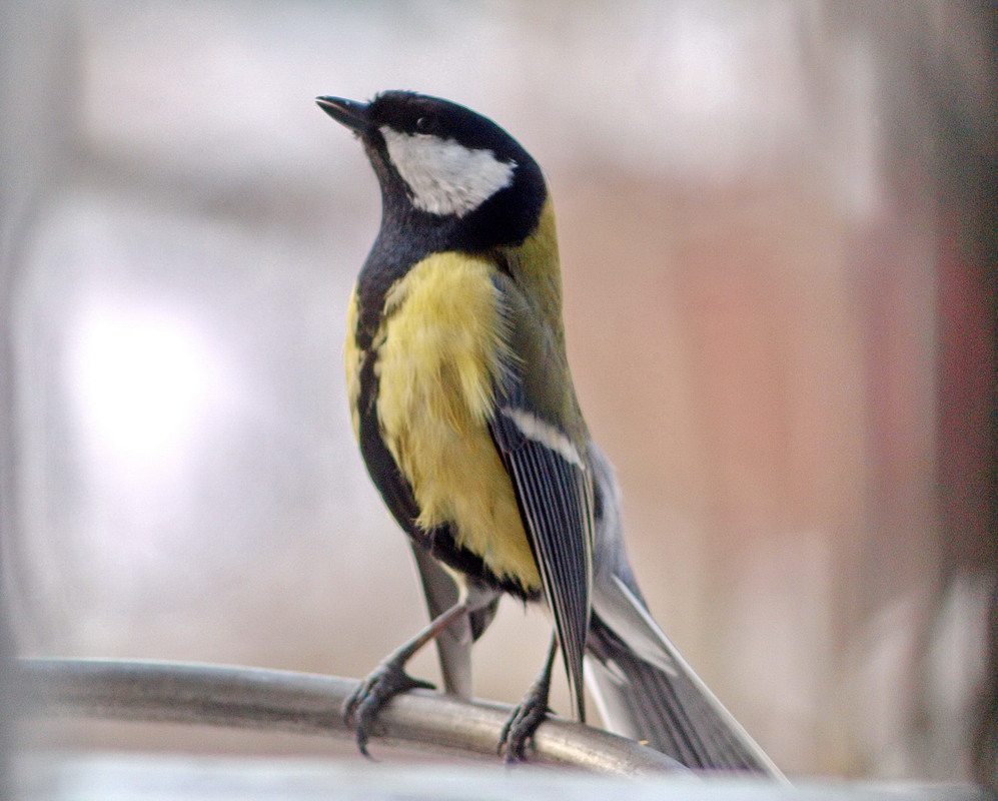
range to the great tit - 21 centimeters
